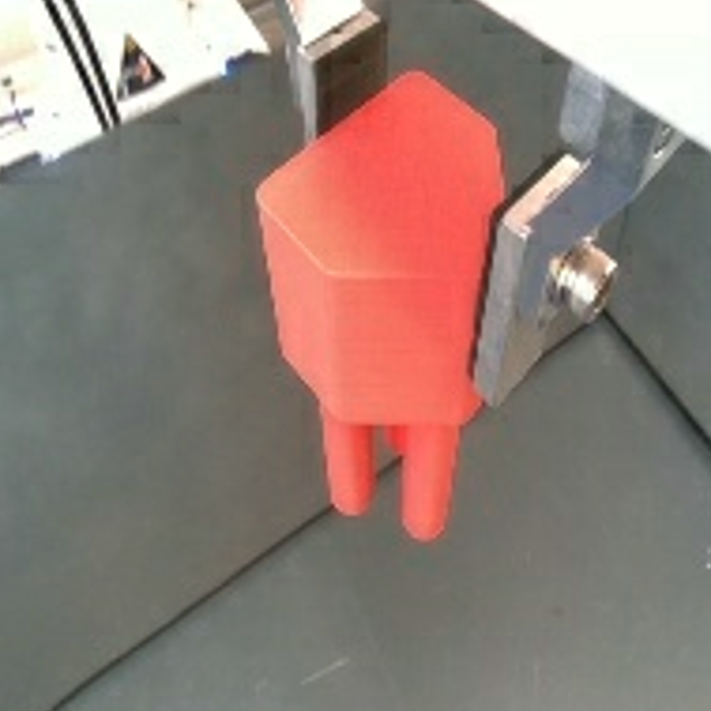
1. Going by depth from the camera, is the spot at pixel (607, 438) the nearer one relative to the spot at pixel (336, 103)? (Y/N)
N
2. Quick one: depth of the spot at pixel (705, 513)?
374 millimetres
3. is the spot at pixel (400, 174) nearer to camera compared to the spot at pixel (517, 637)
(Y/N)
Y
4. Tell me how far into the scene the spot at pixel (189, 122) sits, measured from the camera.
336 millimetres
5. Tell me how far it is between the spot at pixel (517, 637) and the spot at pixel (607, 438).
130 millimetres
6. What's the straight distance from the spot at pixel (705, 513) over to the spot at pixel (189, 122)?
369 millimetres
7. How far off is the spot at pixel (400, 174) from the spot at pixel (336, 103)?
23 millimetres
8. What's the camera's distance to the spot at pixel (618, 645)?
339 millimetres
